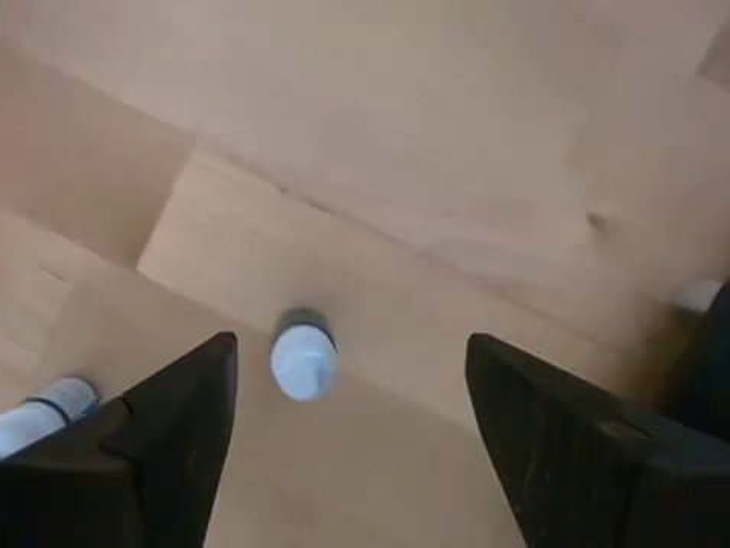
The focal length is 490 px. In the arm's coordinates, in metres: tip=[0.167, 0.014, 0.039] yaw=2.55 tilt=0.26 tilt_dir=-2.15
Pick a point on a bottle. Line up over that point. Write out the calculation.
Bottle: pixel (66, 401)
Going straight down, the gripper lands at: (349, 314)
Offset right in the picture ~ -0.086 m
Offset up in the picture ~ -0.024 m
Picture right, in the arm's axes = (cos(yaw), sin(yaw)) = (cos(2.55), sin(2.55)) = (-0.830, 0.558)
Picture up, in the arm's axes = (-sin(yaw), cos(yaw)) = (-0.558, -0.830)
Move = offset right * picture right + offset up * picture up = -0.086 * (-0.830, 0.558) + (-0.024) * (-0.558, -0.830) = (0.085, -0.028) m
New position = tip + move = (0.167, 0.014) + (0.085, -0.028) = (0.252, -0.014) m
Length of the move = sqrt(0.085**2 + (-0.028)**2) = 0.089 m
Lined up before the move (within 0.02 m)? 0.089 >= 0.02, so no
